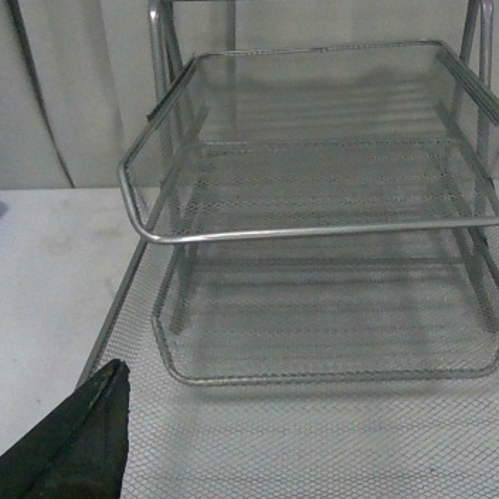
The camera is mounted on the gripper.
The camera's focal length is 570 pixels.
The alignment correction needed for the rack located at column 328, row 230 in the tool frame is 0.01 m right and 0.10 m down.
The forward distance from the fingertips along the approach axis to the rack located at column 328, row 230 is 0.22 m.
